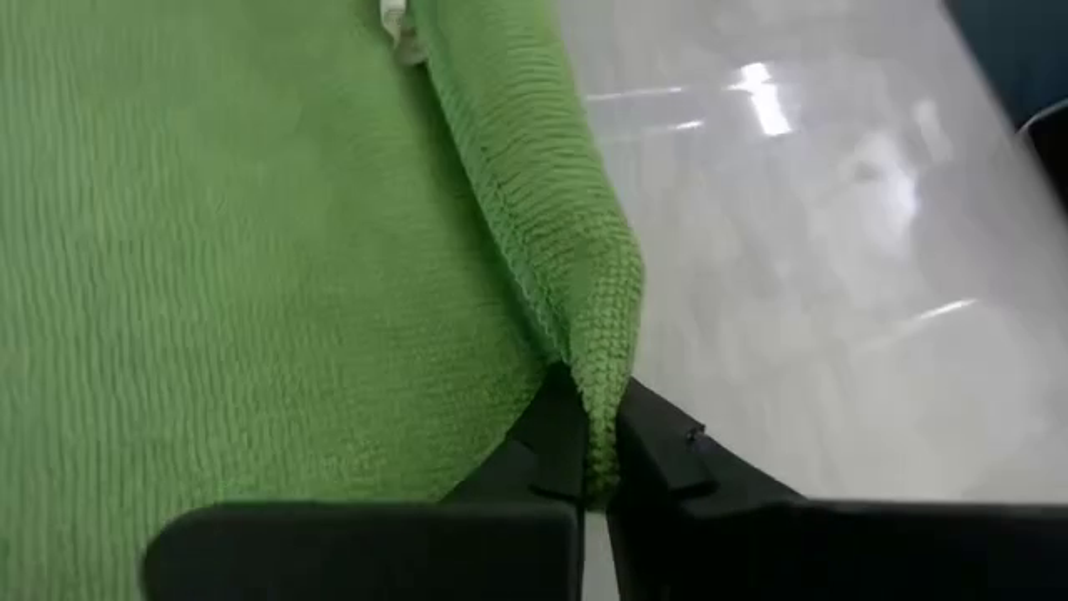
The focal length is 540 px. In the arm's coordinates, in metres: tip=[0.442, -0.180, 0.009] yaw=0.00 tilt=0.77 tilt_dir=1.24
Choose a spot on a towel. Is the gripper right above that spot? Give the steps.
Towel: at (252, 251)
Where the gripper would land: (583, 403)
Gap right in the picture ~ -0.067 m
Gap up in the picture ~ 0.025 m
Picture right, in the arm's axes = (cos(yaw), sin(yaw)) = (cos(0.00), sin(0.00)) = (1.000, 0.000)
Picture up, in the arm's axes = (-sin(yaw), cos(yaw)) = (0.000, 1.000)
Move = gap right * picture right + gap up * picture up = -0.067 * (1.000, 0.000) + 0.025 * (0.000, 1.000) = (-0.067, 0.025) m
New position = tip + move = (0.442, -0.180) + (-0.067, 0.025) = (0.375, -0.155) m
Distance to move = sqrt((-0.067)**2 + 0.025**2) = 0.072 m
Lined up (within 0.02 m)? 0.072 >= 0.02, so no
